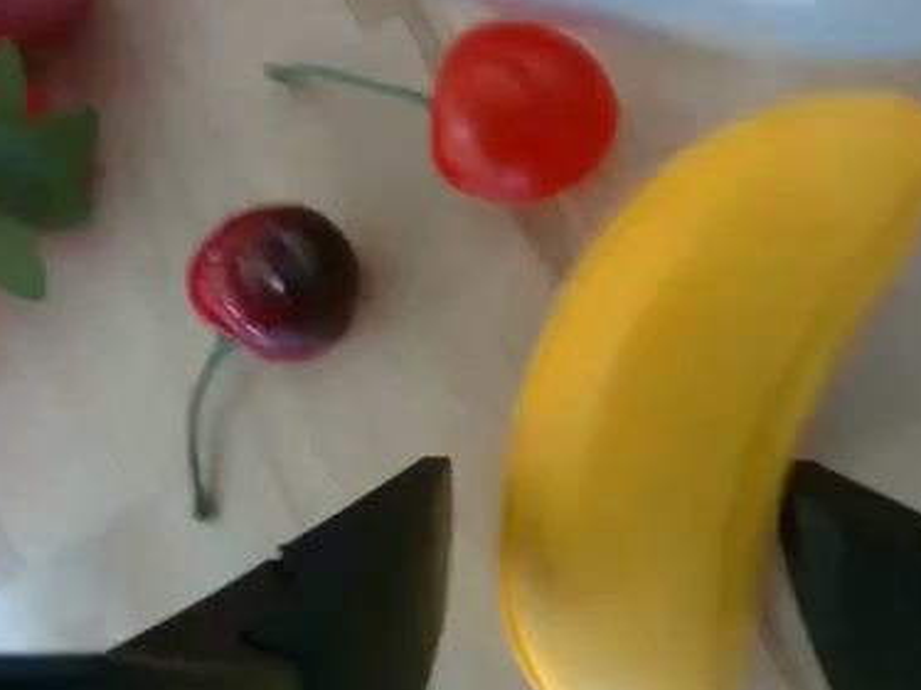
teleop here, will the red cherry located at (523, 109) fit between the pads at 6 cm open?
yes

What's the distance from my viewpoint to the yellow banana?
8.8 cm

Report the point-to-point distance between the darker cherry located at (274, 279) and the yellow banana located at (700, 405).
6.0 cm

